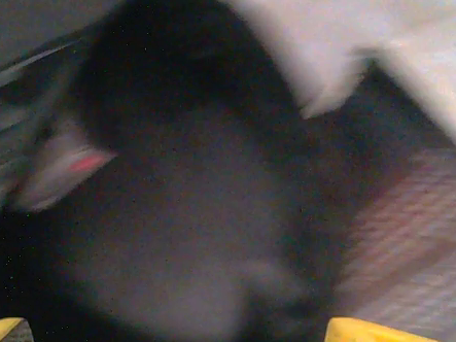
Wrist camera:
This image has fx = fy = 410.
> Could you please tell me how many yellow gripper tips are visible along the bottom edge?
Two yellow tips.
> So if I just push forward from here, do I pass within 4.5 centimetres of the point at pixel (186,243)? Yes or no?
no
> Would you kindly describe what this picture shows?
It is a dim, blurry close view of a large dark shape, with pale surfaces at the upper right, a reddish-brown textured area at the lower right, and a small pale item with a red mark at the left.
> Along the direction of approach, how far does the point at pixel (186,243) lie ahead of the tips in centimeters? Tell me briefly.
17.8 centimetres forward.
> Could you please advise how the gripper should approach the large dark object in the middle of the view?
Please move slowly and get a sharper view first, as its edges are too blurred to choose a safe grip.
